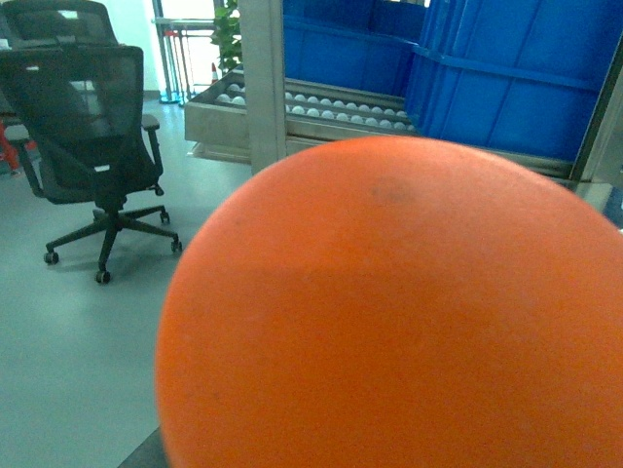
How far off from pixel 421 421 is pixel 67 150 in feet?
6.18

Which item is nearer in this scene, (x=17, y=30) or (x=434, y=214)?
(x=434, y=214)

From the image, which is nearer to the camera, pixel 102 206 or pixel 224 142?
pixel 224 142

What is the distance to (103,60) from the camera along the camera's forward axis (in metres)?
1.48

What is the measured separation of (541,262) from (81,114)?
1871 mm

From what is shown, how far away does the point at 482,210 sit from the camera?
6.7 cm

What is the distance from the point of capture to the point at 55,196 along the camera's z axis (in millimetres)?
1643

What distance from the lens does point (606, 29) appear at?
2.289 ft

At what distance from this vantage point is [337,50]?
1.16 metres

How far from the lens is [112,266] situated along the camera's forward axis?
6.304ft

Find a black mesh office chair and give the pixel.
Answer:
(89, 127)

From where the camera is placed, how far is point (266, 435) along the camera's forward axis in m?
0.05

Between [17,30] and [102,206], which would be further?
[102,206]

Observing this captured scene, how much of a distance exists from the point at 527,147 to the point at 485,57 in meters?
0.21

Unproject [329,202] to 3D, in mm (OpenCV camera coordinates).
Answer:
(2, -7, 69)

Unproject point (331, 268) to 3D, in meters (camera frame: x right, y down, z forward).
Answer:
(0.002, 0.004, 0.062)

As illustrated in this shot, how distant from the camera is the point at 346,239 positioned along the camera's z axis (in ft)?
0.21

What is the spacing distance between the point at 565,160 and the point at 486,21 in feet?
1.05
